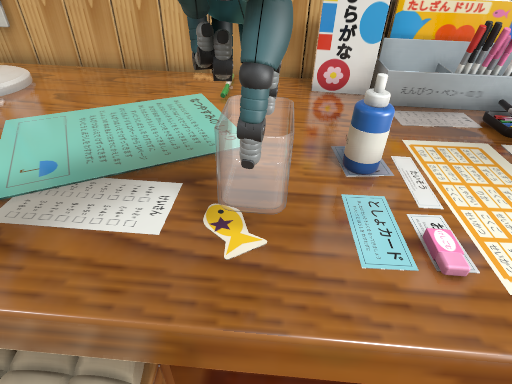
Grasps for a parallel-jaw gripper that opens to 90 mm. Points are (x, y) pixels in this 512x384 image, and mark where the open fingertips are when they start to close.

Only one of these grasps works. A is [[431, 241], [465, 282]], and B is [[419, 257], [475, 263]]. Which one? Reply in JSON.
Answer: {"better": "B", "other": "finger_hits_object"}

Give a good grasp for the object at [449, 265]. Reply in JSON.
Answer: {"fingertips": [[418, 252], [470, 256]]}

